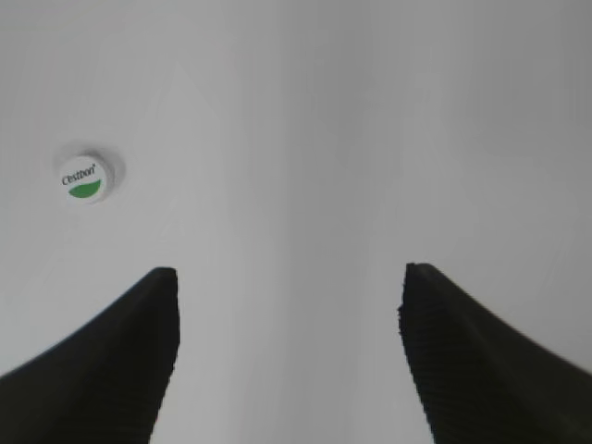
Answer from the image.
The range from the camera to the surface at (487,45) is 308 millimetres.
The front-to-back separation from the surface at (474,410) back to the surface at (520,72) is 231 millimetres.
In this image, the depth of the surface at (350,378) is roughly 323 millimetres.
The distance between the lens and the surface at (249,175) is 308 millimetres.
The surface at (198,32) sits 296 millimetres from the camera.
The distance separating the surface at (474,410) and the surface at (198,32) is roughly 279 millimetres.
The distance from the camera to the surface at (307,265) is 316 millimetres.
